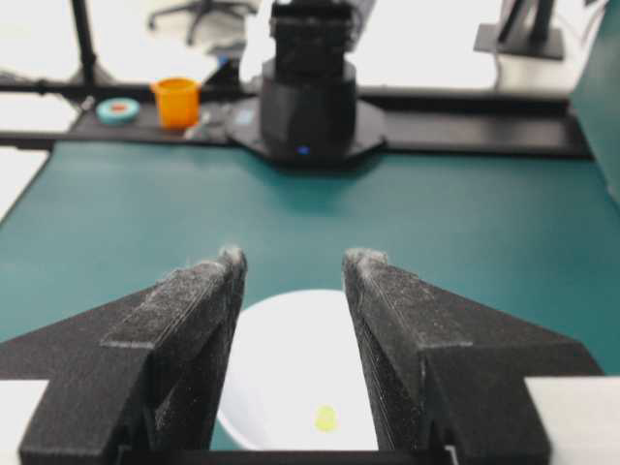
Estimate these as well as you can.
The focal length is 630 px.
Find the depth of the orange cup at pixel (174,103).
78.3 centimeters

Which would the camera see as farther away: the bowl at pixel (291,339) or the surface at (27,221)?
the surface at (27,221)

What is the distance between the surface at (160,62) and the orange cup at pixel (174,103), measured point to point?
31.3 centimeters

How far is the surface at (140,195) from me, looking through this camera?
68.8 centimeters

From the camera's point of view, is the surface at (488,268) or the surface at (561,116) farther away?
the surface at (561,116)

